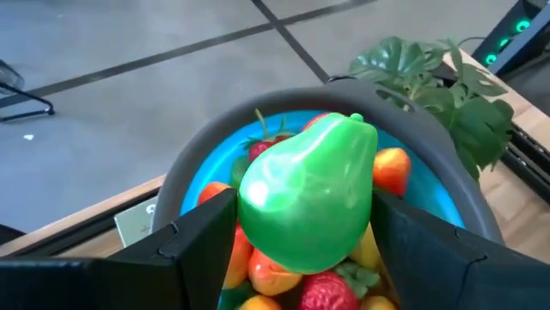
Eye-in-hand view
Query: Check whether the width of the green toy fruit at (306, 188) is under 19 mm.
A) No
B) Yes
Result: A)
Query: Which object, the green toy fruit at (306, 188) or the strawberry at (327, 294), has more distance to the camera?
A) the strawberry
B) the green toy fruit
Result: A)
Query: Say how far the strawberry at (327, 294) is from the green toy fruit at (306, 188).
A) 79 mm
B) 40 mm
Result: A)
